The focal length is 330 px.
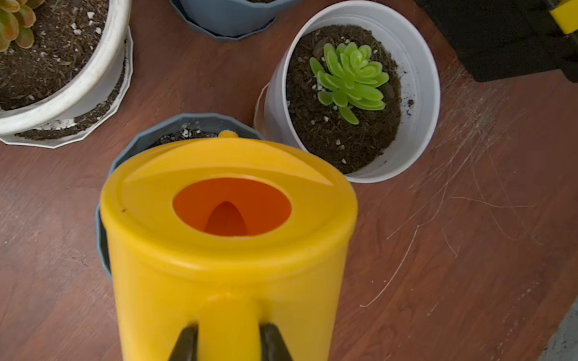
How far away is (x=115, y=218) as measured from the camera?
3.12 inches

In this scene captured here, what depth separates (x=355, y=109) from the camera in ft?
0.954

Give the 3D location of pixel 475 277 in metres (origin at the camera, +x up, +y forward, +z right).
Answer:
(-0.113, 0.474, 0.230)

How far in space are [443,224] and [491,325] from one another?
15.0cm

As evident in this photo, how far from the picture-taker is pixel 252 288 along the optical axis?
7.7 centimetres

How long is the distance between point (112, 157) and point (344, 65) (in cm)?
23.0

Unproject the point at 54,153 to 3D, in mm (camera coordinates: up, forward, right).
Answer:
(24, 280, -228)

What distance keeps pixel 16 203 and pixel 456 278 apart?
0.509 meters

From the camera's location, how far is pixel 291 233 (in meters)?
0.088

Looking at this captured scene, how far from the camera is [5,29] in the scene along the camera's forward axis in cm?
17.7

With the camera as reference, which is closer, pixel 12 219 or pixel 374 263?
pixel 12 219

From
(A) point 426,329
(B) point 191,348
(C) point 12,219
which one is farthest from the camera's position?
(A) point 426,329

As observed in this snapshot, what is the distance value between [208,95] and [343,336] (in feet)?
1.001

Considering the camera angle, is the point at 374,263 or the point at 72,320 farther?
the point at 374,263

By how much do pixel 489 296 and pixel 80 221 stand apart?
505mm

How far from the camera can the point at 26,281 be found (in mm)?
280

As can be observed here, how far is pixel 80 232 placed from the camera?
29.5 centimetres

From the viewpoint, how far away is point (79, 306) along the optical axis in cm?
30.0

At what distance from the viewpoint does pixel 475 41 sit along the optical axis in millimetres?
393

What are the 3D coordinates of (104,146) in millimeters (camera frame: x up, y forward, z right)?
(31, 296, -184)

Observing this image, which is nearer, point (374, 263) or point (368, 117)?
point (368, 117)

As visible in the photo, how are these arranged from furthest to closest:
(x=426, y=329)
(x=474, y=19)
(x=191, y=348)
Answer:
(x=426, y=329)
(x=474, y=19)
(x=191, y=348)

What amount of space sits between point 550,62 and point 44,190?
1.616 feet
